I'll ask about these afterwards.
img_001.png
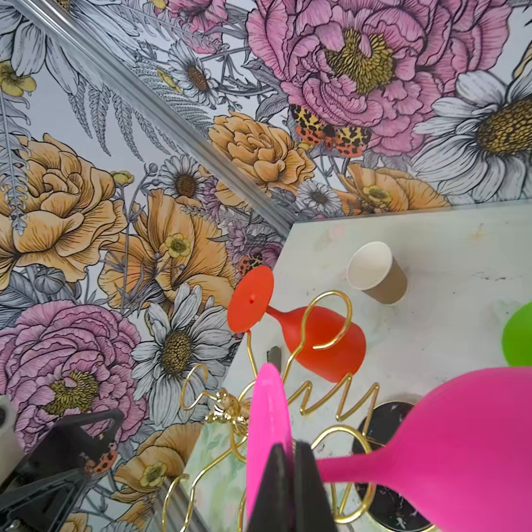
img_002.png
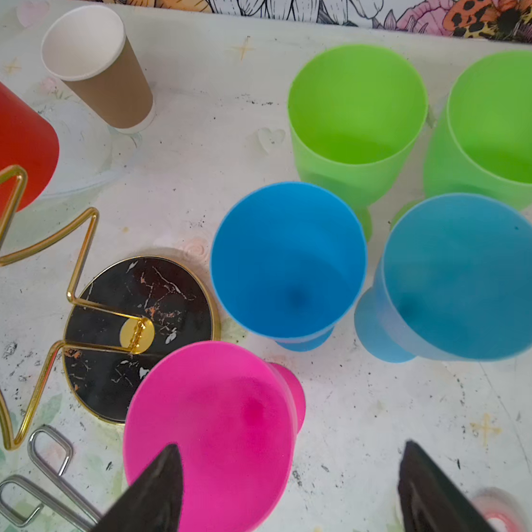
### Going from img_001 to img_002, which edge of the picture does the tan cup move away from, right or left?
right

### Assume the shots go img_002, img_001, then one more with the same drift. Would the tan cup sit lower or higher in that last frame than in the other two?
lower

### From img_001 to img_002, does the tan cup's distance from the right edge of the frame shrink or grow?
grow

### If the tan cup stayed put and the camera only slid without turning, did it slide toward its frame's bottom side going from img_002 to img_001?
no

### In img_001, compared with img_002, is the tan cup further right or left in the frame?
right

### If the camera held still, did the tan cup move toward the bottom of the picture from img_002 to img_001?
yes

